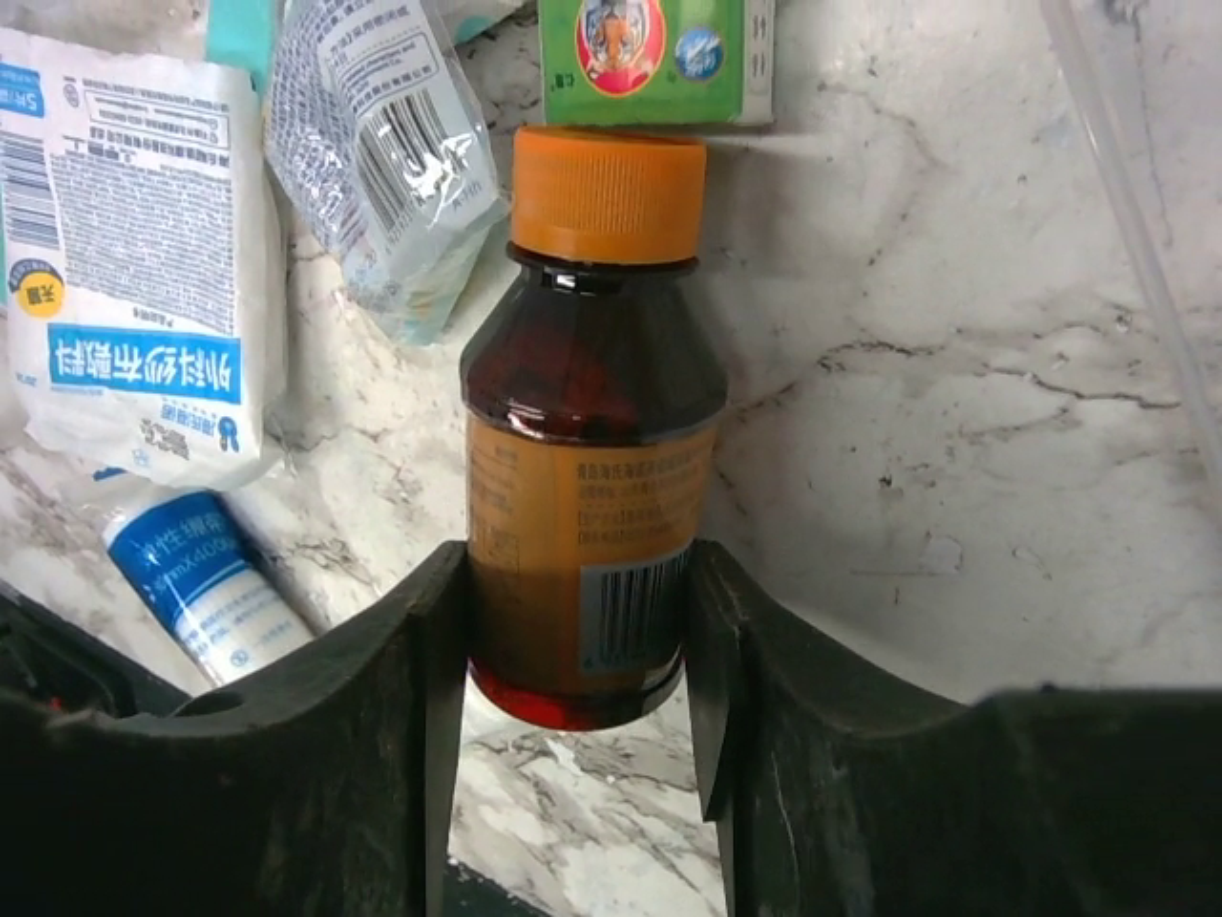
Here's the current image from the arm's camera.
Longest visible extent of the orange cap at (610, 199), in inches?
1.0 inches

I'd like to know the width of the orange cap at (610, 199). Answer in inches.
0.7 inches

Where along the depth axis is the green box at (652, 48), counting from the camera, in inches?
4.1 inches

